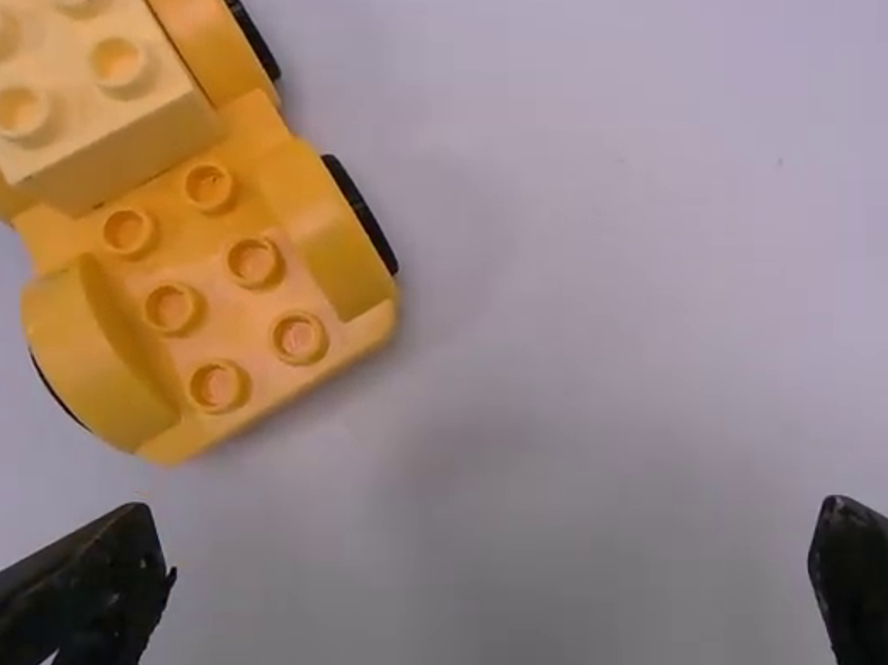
I need the distance from the fingertips to the paler yellow block located at (75, 68).

3.8 in, roughly.

